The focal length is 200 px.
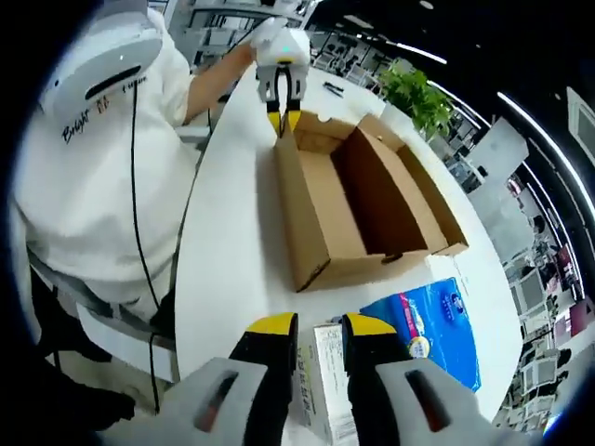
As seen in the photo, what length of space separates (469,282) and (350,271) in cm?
45.6

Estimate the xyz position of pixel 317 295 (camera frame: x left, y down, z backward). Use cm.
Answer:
(-0.6, 8.4, -22.8)

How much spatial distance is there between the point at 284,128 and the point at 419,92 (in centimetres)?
62.6

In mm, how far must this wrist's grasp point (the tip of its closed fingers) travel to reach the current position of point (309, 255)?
70

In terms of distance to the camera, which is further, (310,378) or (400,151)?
(400,151)

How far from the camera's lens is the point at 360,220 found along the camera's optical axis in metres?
0.336

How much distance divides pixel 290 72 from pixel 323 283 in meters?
0.322

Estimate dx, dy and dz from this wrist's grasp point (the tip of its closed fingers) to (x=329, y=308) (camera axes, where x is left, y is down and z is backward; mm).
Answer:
(-9, 44, -96)

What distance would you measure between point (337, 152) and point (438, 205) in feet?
0.816

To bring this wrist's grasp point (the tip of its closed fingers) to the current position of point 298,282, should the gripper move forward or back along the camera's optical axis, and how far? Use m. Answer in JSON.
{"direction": "forward", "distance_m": 0.087}

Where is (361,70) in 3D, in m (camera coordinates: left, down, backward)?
(-1.278, -4.150, -3.846)

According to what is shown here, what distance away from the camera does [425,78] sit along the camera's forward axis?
49.2 cm

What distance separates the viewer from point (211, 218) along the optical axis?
9.11 inches

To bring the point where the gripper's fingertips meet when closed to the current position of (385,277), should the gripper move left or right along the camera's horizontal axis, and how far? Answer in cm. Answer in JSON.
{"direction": "right", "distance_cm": 9.3}

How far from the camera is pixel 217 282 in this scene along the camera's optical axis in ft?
0.626

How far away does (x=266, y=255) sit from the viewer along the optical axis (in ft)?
0.767

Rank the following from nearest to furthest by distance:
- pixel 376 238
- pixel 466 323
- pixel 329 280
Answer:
1. pixel 466 323
2. pixel 329 280
3. pixel 376 238

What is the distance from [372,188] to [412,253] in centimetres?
16.1

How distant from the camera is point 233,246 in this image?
22.4 centimetres

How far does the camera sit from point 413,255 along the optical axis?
7.87 inches

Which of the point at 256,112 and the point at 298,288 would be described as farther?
the point at 256,112

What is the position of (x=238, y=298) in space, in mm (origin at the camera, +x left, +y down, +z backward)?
(80, 78, -191)

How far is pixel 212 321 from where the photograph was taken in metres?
0.165

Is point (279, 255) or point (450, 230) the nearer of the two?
point (279, 255)

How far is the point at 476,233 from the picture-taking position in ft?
2.035

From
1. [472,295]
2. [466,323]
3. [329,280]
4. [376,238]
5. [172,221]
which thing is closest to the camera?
[466,323]

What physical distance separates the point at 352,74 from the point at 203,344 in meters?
5.858
